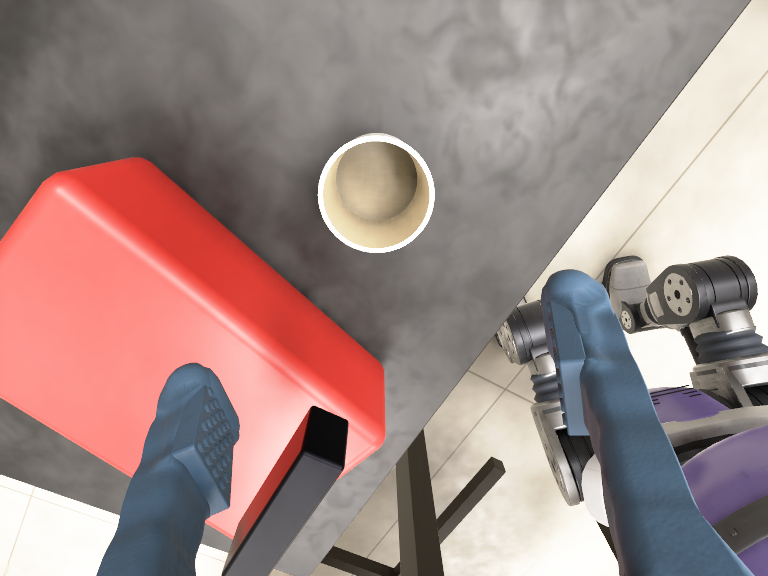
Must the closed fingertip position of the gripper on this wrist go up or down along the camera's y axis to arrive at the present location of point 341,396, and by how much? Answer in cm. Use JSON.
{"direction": "down", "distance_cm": 5.2}

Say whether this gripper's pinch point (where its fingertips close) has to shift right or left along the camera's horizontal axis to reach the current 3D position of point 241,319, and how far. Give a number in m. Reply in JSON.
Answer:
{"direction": "left", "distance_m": 0.086}

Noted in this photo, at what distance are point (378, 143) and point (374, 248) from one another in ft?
0.284

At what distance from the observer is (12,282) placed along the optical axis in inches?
9.45

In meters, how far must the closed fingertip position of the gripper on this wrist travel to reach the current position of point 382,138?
0.150

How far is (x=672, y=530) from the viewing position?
0.184 ft

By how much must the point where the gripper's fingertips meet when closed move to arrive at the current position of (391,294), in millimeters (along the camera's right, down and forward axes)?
(7, -16, 221)

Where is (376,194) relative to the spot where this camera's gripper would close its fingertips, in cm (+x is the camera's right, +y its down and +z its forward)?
(-0.5, -9.1, 18.2)

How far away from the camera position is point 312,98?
29.6cm

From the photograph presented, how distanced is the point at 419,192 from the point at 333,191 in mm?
60

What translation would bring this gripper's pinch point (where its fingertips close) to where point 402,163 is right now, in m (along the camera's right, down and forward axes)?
(0.015, -0.112, 0.174)

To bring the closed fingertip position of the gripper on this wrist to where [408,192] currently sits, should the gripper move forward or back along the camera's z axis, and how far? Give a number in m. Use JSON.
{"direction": "forward", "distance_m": 0.182}

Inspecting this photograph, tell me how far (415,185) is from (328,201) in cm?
7.6

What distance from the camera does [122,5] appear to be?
273 millimetres

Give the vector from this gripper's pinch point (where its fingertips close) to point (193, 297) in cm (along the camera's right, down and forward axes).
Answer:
(-11.0, -1.6, 11.2)

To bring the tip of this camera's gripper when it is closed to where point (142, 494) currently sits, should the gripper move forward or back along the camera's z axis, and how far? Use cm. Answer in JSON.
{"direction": "back", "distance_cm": 4.3}

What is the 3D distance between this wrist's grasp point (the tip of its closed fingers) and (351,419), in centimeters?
16.5

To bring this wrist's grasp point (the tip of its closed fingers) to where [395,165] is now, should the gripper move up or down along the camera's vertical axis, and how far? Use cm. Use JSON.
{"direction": "up", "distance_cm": 11.1}

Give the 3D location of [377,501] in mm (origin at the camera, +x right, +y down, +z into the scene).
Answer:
(-24, 773, 1530)

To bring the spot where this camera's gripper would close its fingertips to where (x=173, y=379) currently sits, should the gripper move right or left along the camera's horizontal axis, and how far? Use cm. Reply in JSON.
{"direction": "left", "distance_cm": 6.1}
